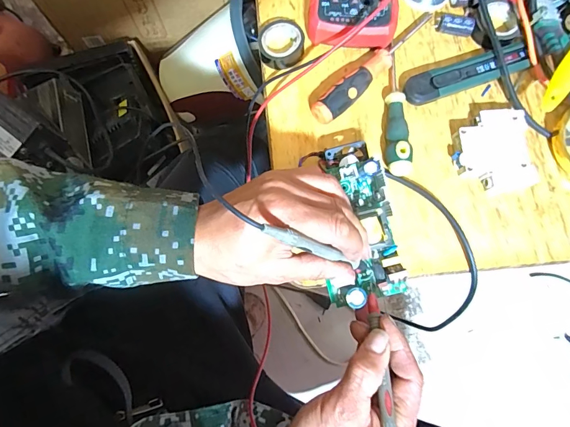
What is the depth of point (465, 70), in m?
0.376
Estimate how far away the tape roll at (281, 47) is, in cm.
39.2
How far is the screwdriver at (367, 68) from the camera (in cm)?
38.1
